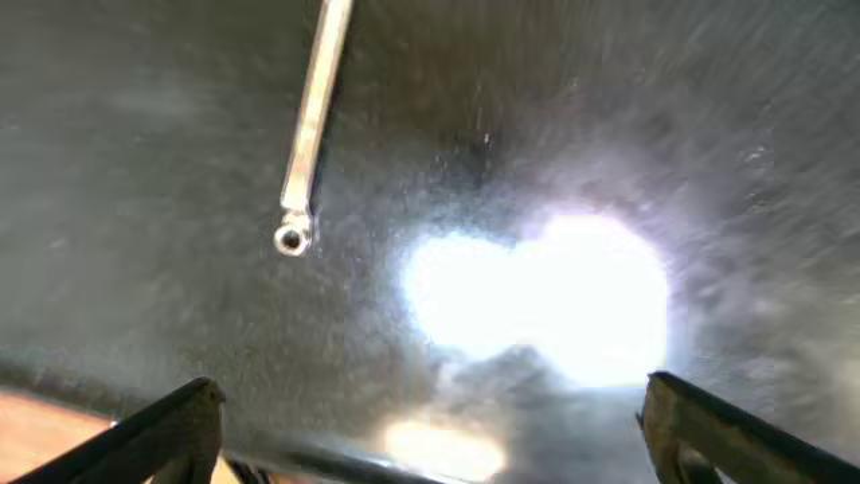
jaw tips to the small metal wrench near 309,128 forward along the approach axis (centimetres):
17
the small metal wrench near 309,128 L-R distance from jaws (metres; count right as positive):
-0.07
